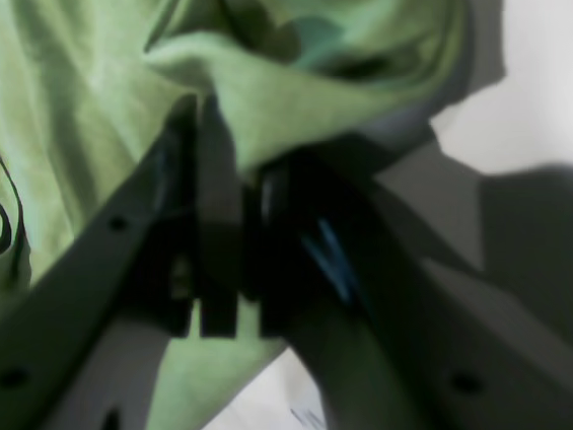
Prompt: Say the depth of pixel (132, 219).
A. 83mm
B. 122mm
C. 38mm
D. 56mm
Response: A.

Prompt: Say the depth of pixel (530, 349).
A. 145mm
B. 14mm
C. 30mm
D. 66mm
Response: D.

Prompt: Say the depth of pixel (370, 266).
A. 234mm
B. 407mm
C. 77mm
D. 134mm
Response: C.

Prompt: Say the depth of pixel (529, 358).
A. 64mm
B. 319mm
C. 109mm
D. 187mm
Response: A.

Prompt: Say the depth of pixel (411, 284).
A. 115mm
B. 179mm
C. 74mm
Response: C.

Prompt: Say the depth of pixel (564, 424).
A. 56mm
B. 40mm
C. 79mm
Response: A.

